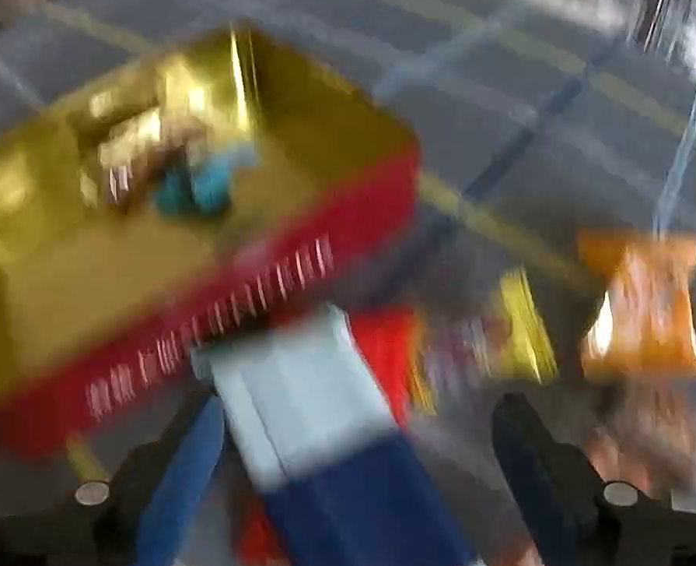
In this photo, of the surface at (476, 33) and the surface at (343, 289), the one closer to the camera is the surface at (343, 289).
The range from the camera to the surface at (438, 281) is 0.221 meters.
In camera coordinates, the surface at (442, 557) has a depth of 0.129 meters.
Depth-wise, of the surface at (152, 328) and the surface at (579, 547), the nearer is the surface at (579, 547).
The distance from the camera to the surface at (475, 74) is 0.329 meters.
